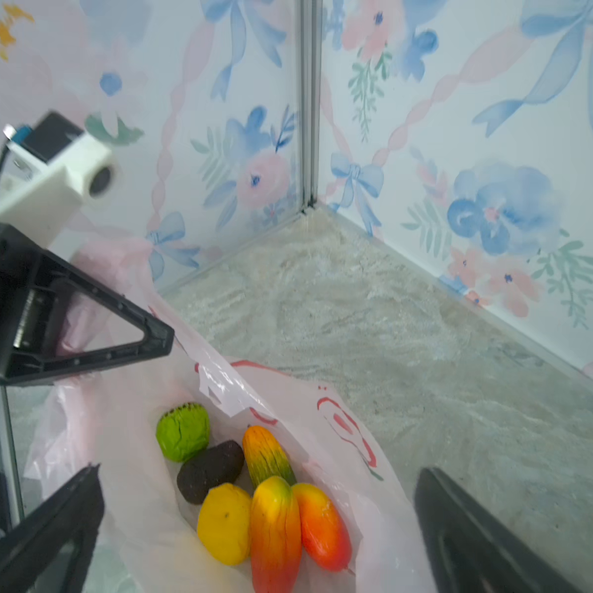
Which direction should a lid resting on the bumpy green ball be shifted in the image to cover the long orange-and-green fruit at 273,517 instead, right or left? -> right
From the camera's view, which of left or right makes the statement 'the bumpy green ball lies to the ___ of the long orange-and-green fruit at 273,517' untrue? -> right
